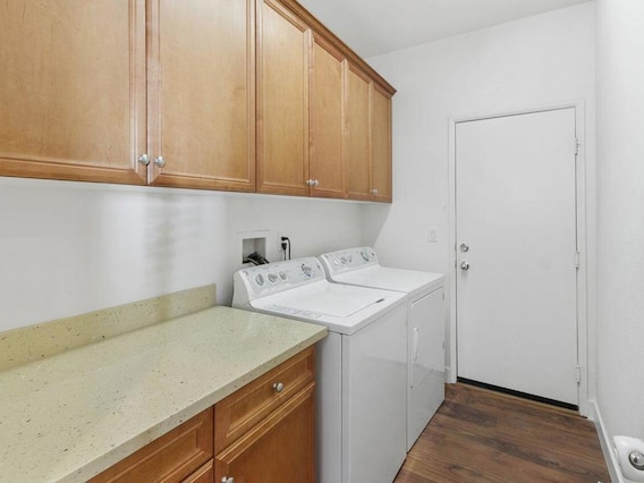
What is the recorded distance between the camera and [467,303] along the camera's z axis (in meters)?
2.65

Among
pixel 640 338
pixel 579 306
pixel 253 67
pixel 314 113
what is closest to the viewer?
pixel 640 338

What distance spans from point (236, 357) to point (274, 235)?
1.12m

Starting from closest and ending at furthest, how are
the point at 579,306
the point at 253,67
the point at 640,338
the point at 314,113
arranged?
the point at 640,338, the point at 253,67, the point at 314,113, the point at 579,306

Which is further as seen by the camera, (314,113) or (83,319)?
(314,113)

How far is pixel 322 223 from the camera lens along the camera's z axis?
101 inches

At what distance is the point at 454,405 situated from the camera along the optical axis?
2403mm

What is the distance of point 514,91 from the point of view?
2437 millimetres

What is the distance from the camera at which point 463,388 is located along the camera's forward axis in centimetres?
264

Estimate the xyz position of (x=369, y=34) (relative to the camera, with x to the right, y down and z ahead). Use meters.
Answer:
(0.35, -1.54, 2.60)

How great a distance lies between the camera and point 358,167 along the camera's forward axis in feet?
7.57

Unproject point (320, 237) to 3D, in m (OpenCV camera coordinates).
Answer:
(-0.01, -0.03, 2.53)

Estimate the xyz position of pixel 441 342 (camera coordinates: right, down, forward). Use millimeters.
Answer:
(814, 690, 2370)

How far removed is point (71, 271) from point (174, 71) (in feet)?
2.47

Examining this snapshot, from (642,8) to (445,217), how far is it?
166 cm

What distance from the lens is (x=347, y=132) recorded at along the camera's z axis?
2.15 metres

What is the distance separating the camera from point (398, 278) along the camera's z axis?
2295 mm

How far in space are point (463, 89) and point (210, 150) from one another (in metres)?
2.15

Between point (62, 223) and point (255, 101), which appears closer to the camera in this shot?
point (62, 223)

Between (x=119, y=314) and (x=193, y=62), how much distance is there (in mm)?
948

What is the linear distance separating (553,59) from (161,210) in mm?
2596

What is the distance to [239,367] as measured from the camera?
1.00m

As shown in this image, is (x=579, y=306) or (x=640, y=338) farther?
(x=579, y=306)
